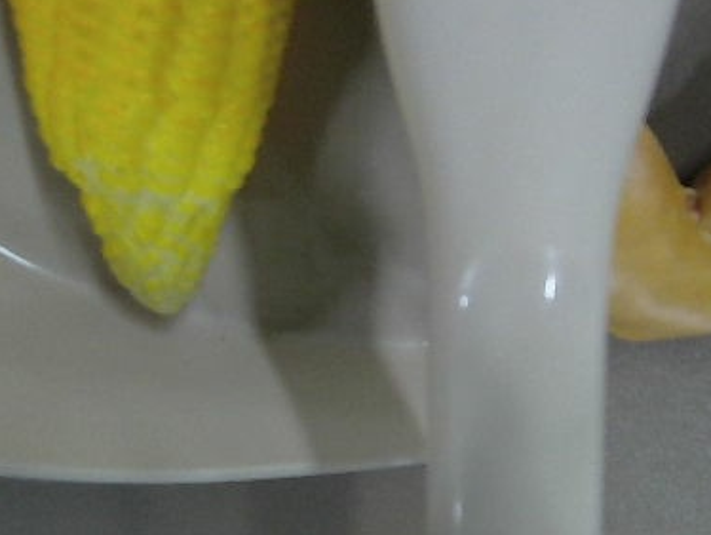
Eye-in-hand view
Estimate the extra distance from the camera to pixel (691, 113) compared with pixel (438, 277). Use cm.

8 cm

Give me the range from the camera to pixel (343, 259). Use cm.

19 cm

The brush handle near (518, 309): less than 5 cm from camera?

No

What is the distance between the camera and pixel (301, 337) in cm?

19 cm

Camera distance of pixel (236, 395) in cm?

18 cm

Depth reading at pixel (276, 377) in cm?

19 cm

